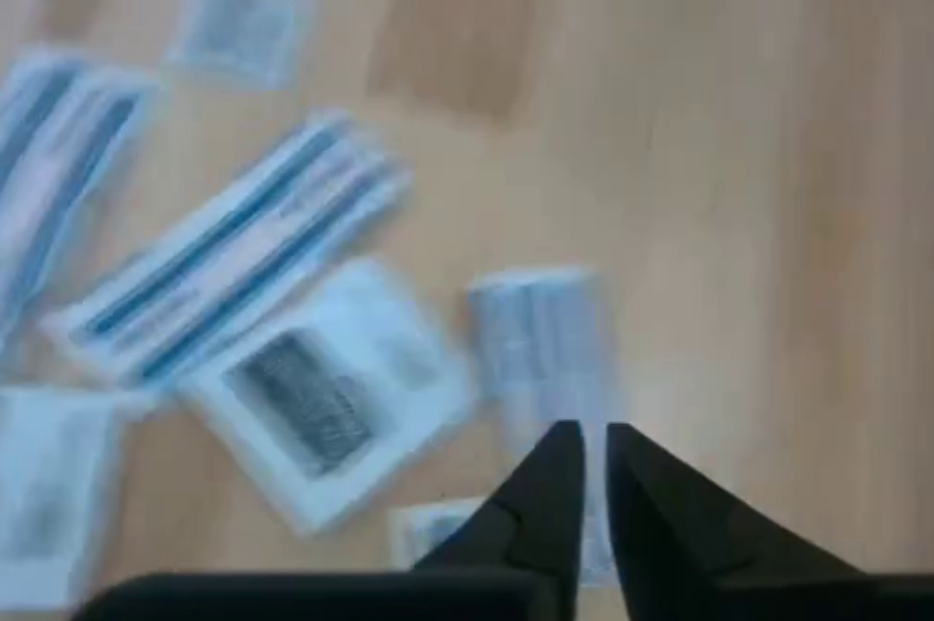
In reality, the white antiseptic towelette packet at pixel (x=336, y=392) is 6.0 centimetres wide.
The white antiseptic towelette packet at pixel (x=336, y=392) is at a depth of 16.0 centimetres.
